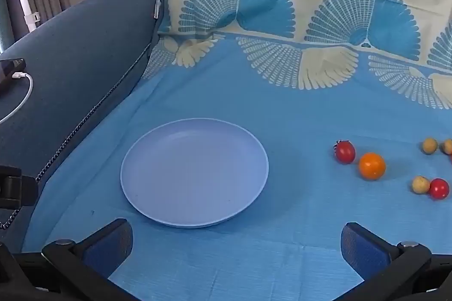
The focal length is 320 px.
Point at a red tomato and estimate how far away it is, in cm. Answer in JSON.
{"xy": [343, 149], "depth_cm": 43.3}
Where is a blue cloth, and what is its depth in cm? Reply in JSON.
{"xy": [277, 256], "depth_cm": 33.9}
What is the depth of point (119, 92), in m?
0.56
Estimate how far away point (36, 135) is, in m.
0.37
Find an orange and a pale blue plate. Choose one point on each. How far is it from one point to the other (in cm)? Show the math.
Orange: pixel (372, 165), depth ≈ 40.3 cm
Pale blue plate: pixel (191, 172), depth ≈ 42.3 cm
Difference in the image plane ≈ 24.1 cm
Depth difference = 42.3 − 40.3 = 2.0 cm
Total distance = √(difference in the image plane² + depth difference²) = √(24.1² + 2.0²) = 24.2 cm
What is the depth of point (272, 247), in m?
0.35
